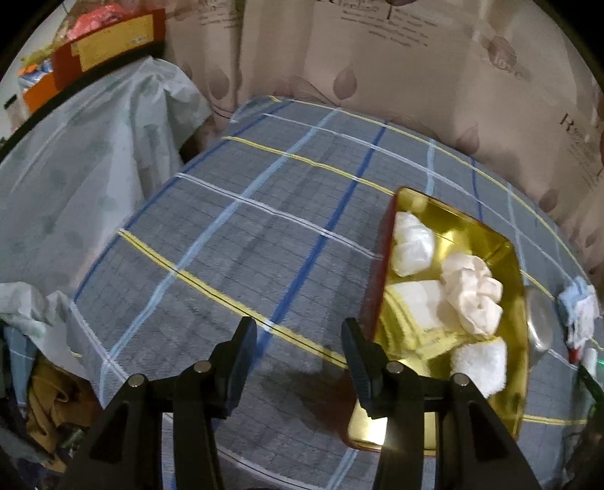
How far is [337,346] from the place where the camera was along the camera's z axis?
0.569 ft

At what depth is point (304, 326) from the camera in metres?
0.181

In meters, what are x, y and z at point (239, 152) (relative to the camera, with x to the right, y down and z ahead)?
(-0.084, -0.156, 0.302)

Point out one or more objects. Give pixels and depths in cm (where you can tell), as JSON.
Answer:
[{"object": "cream crumpled cloth", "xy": [472, 294], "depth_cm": 14.4}, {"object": "gold tin tray", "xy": [513, 265]}, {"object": "white pouch", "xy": [412, 241], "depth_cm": 19.4}, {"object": "white rolled towel", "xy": [479, 362], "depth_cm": 12.8}]

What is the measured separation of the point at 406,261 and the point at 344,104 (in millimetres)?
414

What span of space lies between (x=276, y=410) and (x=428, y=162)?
0.419m

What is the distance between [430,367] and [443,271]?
88 mm

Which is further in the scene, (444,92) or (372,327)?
(444,92)

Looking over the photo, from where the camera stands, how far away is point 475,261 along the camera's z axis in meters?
0.178

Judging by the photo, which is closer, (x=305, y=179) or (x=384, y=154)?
(x=305, y=179)

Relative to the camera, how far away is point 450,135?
34.7cm

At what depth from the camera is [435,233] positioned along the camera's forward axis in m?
0.243

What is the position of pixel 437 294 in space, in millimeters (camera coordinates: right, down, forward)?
(124, 31, 177)

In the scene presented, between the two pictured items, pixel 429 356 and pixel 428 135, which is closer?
pixel 429 356

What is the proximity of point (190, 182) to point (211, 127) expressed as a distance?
491mm

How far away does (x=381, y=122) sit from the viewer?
39.2 cm

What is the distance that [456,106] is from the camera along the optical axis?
11.56 inches

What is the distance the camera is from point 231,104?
1.367 ft
